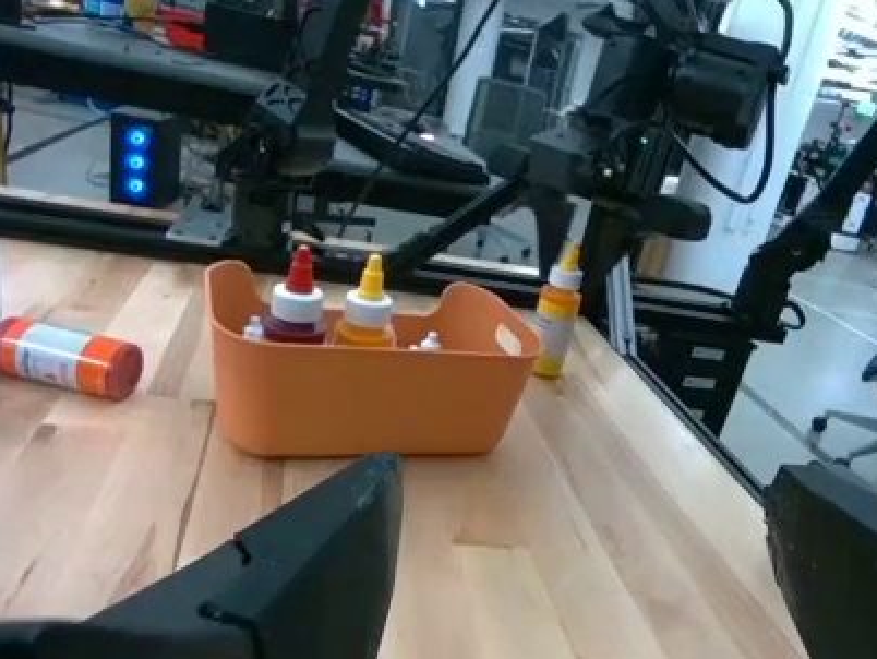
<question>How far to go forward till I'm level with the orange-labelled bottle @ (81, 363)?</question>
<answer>302 mm</answer>
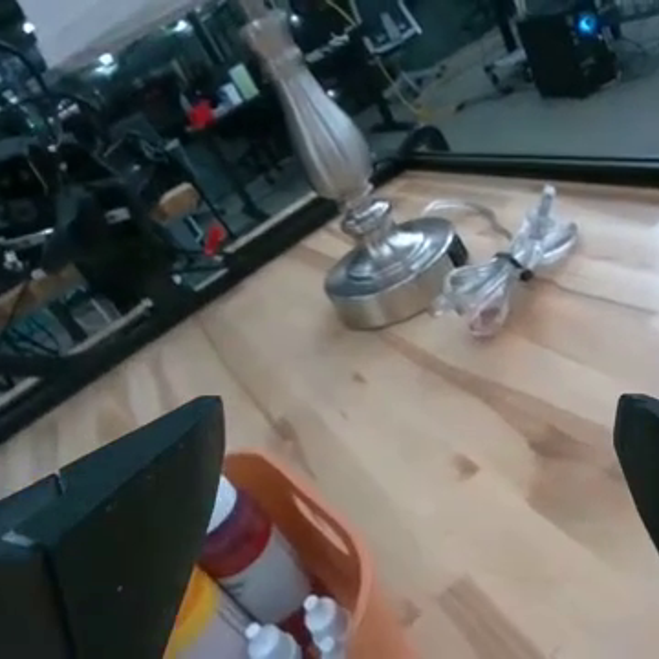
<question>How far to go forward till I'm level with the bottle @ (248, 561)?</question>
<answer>105 mm</answer>
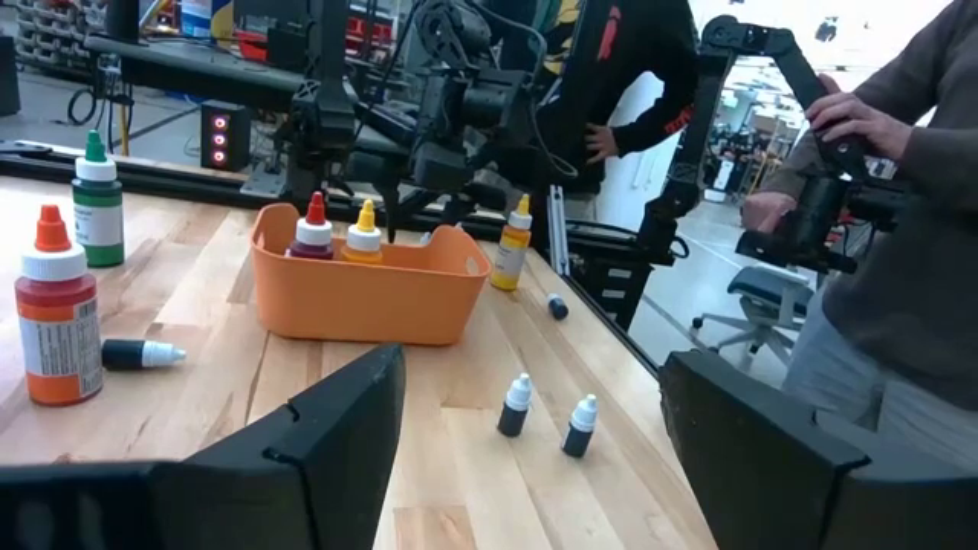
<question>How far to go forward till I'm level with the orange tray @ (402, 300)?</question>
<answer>305 mm</answer>
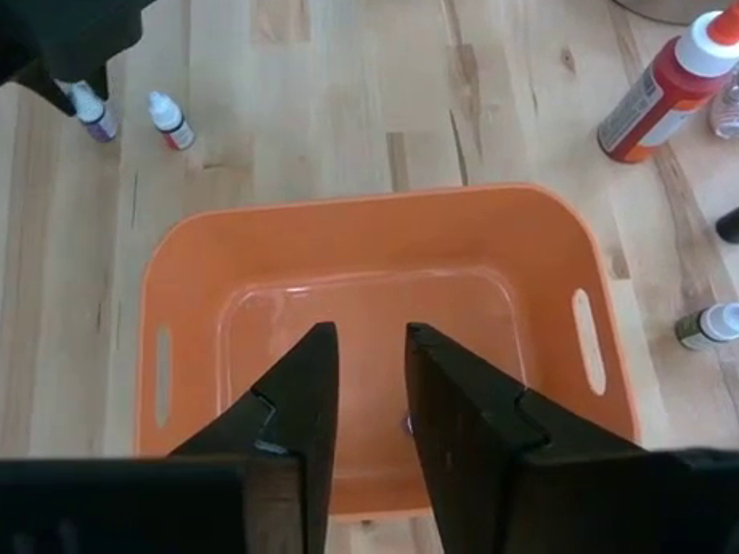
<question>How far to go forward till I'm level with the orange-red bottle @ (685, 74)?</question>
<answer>175 mm</answer>
